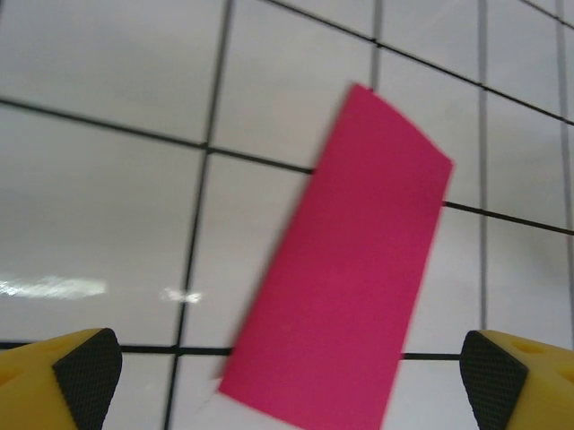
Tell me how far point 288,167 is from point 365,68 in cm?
9.2

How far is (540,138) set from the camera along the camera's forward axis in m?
0.292

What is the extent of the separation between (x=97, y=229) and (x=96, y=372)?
0.296 feet

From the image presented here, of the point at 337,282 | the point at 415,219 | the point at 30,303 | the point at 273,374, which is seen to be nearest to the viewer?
the point at 30,303

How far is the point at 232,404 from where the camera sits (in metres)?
0.171

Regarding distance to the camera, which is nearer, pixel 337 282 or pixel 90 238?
pixel 90 238

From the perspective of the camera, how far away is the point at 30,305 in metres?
0.146

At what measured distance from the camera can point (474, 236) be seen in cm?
24.8

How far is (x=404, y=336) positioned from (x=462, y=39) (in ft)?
0.743

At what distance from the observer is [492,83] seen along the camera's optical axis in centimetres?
27.8

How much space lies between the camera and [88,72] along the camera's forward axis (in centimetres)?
16.7

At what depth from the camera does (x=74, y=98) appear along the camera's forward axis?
0.535ft

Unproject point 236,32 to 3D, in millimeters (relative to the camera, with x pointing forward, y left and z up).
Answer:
(199, 28, 104)

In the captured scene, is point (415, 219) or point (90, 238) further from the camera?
point (415, 219)

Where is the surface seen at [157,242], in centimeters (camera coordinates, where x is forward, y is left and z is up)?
(16.8, 6.1, -1.2)

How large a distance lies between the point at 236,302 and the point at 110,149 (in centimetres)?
9.5

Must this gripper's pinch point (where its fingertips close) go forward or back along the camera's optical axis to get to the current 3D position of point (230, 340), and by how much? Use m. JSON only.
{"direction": "forward", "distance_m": 0.081}

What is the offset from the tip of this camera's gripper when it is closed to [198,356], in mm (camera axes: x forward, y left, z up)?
(75, 43, -33)

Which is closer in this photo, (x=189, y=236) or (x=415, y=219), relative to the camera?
(x=189, y=236)

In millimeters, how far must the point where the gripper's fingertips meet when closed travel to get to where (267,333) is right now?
93

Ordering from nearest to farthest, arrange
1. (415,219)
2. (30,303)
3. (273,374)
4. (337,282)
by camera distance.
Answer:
(30,303) → (273,374) → (337,282) → (415,219)

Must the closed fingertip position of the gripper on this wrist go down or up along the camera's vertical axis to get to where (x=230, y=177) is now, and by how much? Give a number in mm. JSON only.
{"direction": "up", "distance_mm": 55}

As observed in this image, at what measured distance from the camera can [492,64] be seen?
11.07 inches

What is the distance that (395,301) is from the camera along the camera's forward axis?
0.215 meters

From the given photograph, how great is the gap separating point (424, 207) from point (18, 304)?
0.225m

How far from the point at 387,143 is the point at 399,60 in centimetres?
6.4

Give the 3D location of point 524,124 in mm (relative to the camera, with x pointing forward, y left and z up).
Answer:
(286, -195, 76)
